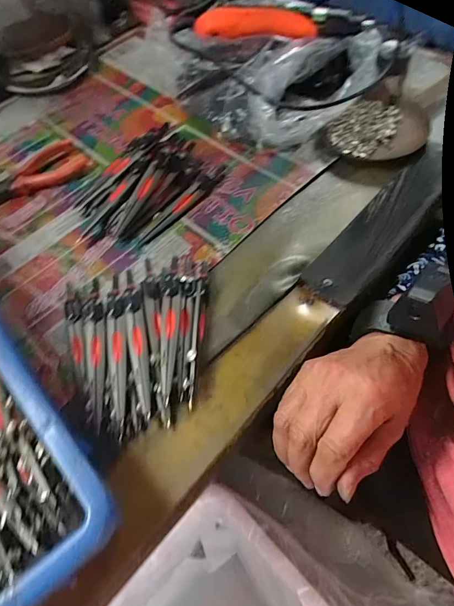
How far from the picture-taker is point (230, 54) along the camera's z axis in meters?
0.495

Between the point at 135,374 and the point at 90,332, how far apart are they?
6.0 centimetres

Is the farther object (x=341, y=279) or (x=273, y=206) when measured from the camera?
(x=273, y=206)

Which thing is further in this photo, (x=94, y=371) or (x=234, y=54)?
(x=234, y=54)

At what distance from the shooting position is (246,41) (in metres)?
0.484

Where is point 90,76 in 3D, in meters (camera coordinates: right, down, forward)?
(-0.198, -0.329, 0.569)

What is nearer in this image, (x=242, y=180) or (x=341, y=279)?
(x=341, y=279)

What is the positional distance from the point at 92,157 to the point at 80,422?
1.058 feet

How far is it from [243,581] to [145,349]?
37.3cm

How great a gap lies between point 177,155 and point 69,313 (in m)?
0.201

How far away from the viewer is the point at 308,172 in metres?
0.420

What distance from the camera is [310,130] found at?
0.418 meters

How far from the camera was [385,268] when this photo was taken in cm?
34.8

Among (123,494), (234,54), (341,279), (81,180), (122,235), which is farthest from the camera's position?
(234,54)

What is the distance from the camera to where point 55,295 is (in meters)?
0.370

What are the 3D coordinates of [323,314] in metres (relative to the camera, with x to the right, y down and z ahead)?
(0.081, 0.009, 0.331)

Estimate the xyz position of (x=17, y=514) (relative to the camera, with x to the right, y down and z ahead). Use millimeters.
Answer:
(-120, 120, 226)

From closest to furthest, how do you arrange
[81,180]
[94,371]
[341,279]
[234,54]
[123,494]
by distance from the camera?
[123,494], [94,371], [341,279], [81,180], [234,54]

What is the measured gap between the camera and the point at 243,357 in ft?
1.044

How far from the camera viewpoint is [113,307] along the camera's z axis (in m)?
0.332

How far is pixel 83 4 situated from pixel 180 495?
721mm

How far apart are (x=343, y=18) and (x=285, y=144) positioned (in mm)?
199

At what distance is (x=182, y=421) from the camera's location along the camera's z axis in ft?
0.969
